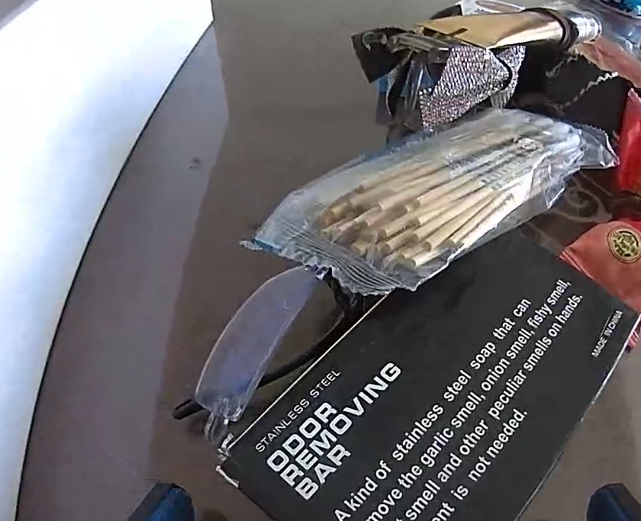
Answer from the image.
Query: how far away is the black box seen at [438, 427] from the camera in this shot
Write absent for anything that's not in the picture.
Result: 9.5 cm
